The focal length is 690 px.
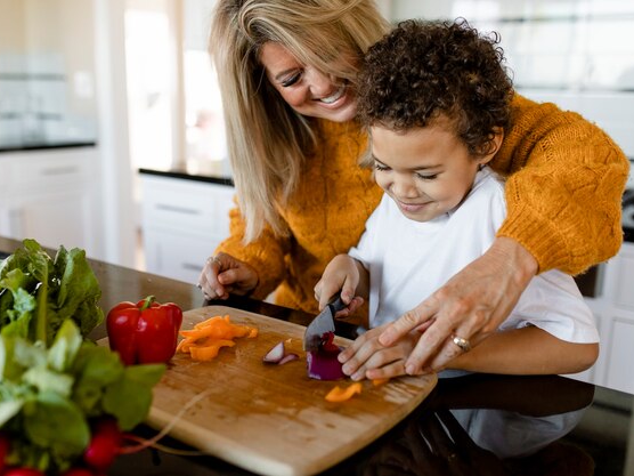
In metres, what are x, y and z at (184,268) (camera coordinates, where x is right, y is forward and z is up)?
(-0.54, 2.80, -0.13)

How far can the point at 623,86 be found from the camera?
8.01ft

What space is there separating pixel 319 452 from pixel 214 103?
4433mm

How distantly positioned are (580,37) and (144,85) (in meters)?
3.74

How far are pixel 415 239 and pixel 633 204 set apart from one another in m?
1.30

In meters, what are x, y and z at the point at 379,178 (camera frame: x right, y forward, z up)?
(0.10, 1.06, 0.09)

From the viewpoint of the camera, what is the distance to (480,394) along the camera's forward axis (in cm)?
93

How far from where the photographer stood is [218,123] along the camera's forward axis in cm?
521

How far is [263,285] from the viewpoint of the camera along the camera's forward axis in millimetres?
1518

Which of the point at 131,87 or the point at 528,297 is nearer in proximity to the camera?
the point at 528,297

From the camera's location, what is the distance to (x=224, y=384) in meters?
0.92

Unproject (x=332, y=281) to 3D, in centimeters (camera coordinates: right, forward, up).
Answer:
(3, 119, -8)

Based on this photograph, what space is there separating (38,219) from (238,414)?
2.97 m

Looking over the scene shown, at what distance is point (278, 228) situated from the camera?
5.02ft

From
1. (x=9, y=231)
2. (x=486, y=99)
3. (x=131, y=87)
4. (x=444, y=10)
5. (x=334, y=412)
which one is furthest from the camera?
(x=131, y=87)

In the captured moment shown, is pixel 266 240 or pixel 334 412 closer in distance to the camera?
pixel 334 412

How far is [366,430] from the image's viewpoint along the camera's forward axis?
0.80 metres

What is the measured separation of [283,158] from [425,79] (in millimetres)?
565

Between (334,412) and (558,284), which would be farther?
(558,284)

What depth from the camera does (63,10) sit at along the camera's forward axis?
377 centimetres

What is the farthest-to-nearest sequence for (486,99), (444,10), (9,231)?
(9,231) > (444,10) > (486,99)

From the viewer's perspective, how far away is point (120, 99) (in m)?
3.64

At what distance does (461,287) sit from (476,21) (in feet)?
7.01
